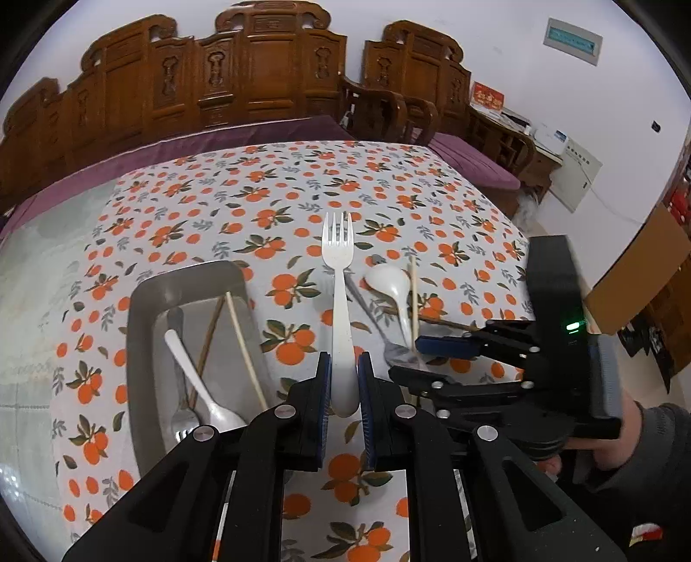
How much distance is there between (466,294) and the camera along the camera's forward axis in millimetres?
336

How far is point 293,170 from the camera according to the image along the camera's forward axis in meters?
0.471

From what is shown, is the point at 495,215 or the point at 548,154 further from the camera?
the point at 548,154

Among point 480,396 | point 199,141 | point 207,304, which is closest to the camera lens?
point 480,396

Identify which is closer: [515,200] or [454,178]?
[454,178]

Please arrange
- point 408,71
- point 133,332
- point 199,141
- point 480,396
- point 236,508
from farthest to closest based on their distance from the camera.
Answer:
point 408,71, point 199,141, point 133,332, point 480,396, point 236,508

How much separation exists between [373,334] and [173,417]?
215 millimetres

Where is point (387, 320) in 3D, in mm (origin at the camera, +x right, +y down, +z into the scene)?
(47, 29, 292)

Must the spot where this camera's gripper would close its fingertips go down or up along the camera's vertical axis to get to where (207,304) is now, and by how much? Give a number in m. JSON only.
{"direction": "up", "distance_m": 0.024}

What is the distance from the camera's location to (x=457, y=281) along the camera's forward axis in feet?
1.144

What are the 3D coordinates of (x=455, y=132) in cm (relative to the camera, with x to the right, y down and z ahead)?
(66.8, -97.9, 128.9)

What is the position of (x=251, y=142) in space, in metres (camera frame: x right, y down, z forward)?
(-0.337, -0.548, 0.809)

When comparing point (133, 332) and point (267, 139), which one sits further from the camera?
point (267, 139)

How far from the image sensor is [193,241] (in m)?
0.320

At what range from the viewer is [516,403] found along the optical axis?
0.121 meters

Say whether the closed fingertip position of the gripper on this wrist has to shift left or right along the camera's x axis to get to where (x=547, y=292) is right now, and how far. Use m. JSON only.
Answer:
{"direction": "right", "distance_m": 0.085}

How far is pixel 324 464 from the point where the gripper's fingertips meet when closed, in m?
0.126

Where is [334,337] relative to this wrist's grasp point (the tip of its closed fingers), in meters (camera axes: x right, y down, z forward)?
(-0.005, -0.012, 0.009)

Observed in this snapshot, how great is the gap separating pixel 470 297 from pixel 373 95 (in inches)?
32.25

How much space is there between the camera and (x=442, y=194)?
50.7 cm

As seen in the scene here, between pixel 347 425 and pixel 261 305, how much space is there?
0.500ft

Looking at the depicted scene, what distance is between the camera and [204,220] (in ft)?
1.148

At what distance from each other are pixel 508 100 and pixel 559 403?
6.749ft

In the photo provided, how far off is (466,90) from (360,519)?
186.2 centimetres

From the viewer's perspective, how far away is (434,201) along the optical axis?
1.576 ft

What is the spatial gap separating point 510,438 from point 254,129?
1.179 m

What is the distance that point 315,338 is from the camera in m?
0.265
